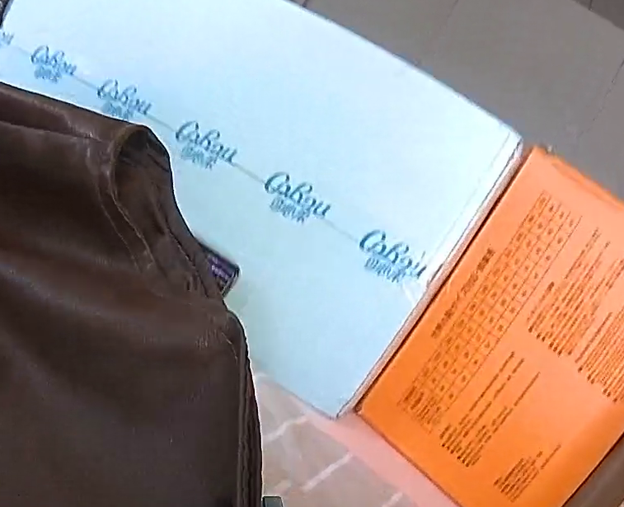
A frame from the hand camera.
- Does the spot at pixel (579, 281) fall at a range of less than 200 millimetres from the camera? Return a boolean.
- False
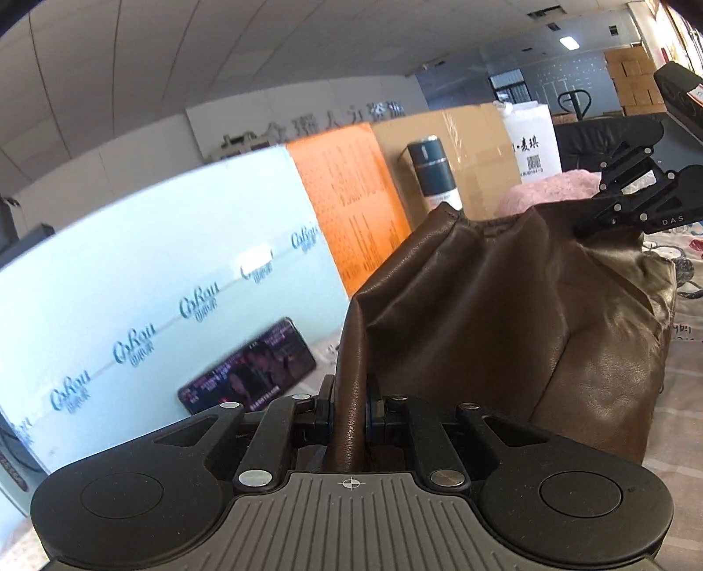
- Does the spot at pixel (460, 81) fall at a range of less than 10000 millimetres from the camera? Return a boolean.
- True
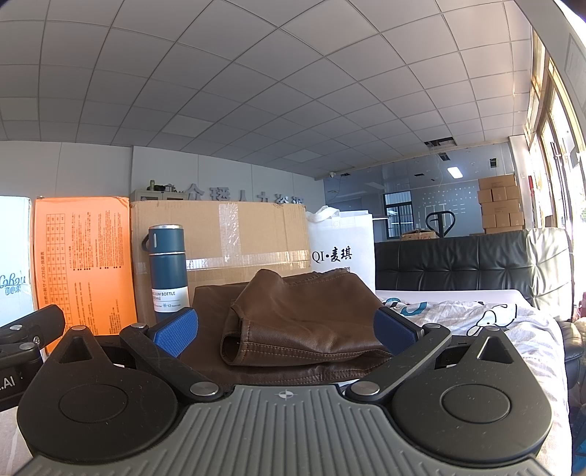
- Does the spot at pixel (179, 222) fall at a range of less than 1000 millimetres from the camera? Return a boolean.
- True
